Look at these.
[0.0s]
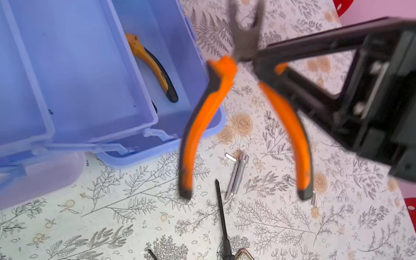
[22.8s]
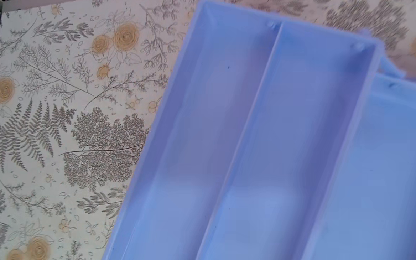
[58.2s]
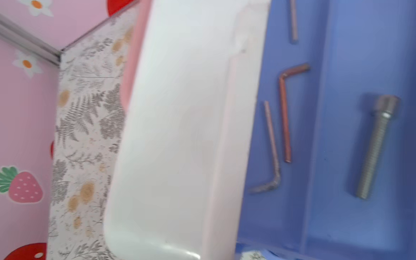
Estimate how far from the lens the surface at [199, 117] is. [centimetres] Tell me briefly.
Maybe 9.8 cm.

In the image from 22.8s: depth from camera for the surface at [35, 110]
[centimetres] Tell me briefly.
Its depth is about 38.3 cm.

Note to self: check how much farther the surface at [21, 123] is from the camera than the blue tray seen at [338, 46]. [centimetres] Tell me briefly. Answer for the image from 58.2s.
It's 38.6 cm deeper.

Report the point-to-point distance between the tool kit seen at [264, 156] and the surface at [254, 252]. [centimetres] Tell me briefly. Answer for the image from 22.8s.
Best guess: 6.2 cm.

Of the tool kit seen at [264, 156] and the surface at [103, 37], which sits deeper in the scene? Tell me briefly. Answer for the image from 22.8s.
The surface at [103, 37] is the farther one.

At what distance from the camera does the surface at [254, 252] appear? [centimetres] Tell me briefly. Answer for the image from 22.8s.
That's 15.3 cm.

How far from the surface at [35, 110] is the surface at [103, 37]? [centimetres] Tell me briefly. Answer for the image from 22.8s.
approx 14.5 cm

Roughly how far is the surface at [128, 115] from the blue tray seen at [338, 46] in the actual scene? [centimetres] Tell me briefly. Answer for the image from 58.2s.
My estimate is 17.3 cm.

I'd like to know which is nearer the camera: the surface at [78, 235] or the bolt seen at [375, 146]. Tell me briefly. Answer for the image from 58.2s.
The bolt seen at [375, 146], it seems.

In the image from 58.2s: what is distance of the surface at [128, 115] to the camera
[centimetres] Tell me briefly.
10.8 cm, roughly.

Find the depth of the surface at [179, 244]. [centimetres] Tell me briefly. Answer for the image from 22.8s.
16.9 cm or so.

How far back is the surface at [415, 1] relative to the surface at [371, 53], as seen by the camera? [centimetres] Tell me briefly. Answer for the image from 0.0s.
Estimated 40.8 cm.

